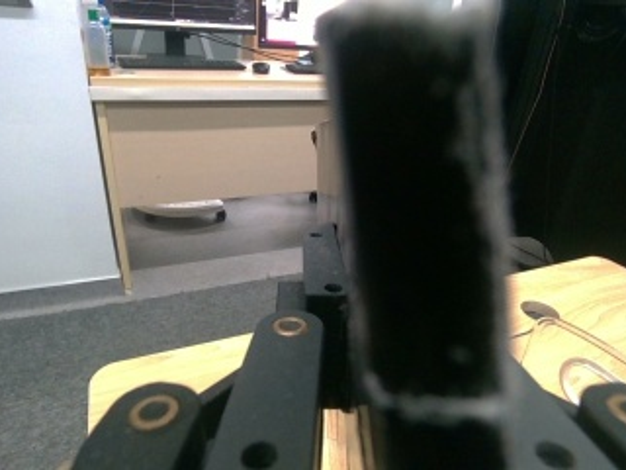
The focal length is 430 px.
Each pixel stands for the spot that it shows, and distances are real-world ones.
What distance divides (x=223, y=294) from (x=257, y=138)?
58.5 centimetres

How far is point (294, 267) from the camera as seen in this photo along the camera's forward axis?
1.777m

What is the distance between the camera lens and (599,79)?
1.447 meters

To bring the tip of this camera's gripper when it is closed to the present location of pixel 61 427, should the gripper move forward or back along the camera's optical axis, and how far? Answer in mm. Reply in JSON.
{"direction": "forward", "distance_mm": 925}

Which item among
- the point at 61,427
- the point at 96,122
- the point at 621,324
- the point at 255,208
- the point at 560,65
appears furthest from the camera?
the point at 255,208

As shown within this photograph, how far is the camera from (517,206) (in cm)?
166.7

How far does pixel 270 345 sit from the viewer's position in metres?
0.071

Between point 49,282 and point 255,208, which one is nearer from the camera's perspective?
point 49,282

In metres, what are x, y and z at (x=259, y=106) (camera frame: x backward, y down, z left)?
(-1.444, -0.437, 0.184)

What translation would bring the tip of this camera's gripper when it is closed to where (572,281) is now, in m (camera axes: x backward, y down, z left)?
(-0.546, 0.064, -0.393)

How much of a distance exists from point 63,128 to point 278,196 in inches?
51.91

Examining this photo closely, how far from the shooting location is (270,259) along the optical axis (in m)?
1.814

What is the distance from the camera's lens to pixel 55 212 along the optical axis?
1336 mm

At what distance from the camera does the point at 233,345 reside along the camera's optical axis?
0.470 metres

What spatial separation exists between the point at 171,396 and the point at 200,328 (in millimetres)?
1414

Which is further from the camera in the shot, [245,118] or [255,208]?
[255,208]

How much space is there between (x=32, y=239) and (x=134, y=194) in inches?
13.66

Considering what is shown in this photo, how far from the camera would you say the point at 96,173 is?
133.3 centimetres

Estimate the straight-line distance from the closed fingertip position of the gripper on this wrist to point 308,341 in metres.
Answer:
0.044

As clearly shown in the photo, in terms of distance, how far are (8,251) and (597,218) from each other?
6.642 ft

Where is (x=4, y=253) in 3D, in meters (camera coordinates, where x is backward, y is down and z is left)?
(-1.332, 0.060, 0.990)

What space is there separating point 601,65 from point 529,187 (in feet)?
1.495

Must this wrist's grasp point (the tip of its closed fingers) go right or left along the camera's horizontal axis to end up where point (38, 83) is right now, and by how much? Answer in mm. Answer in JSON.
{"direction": "left", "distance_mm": 778}

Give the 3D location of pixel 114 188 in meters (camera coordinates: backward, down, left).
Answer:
(-1.367, -0.150, 0.648)

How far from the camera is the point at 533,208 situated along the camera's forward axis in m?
1.709

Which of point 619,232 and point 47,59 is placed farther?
point 619,232

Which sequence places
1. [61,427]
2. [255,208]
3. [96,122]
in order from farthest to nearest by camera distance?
1. [255,208]
2. [96,122]
3. [61,427]
